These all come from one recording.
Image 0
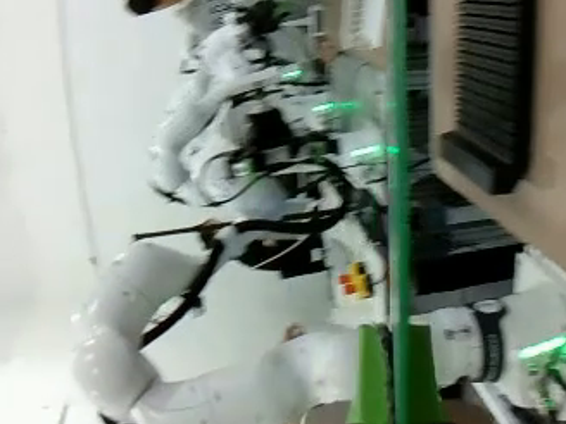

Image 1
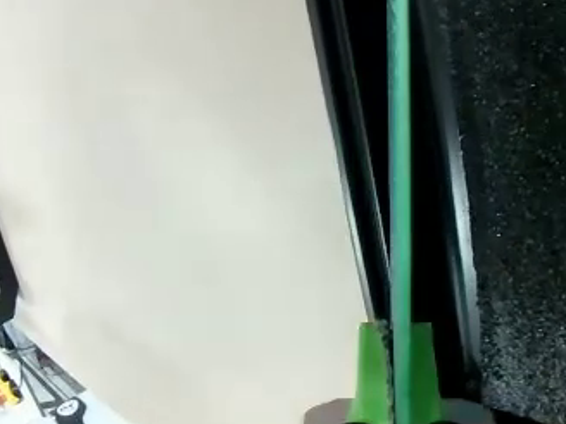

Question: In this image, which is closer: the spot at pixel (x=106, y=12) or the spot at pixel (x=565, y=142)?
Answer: The spot at pixel (x=565, y=142).

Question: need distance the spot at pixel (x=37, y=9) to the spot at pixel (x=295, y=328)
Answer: About 0.9 ft.

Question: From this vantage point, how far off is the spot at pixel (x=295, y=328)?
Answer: About 0.9 ft.

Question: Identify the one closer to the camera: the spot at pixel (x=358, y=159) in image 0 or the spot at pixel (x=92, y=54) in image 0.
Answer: The spot at pixel (x=358, y=159) in image 0.

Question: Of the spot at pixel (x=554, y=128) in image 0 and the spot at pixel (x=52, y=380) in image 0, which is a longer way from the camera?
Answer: The spot at pixel (x=52, y=380) in image 0.

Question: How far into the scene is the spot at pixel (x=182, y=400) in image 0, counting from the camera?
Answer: About 2.7 ft.

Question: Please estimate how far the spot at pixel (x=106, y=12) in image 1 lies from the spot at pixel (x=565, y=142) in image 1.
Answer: About 0.8 ft.

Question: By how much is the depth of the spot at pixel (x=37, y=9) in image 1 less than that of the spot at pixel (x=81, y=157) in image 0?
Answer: 15.5 ft.

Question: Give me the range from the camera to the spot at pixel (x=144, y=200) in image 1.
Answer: About 1.1 ft.

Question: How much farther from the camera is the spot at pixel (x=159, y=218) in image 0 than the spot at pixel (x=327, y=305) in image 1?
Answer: 17.0 ft.

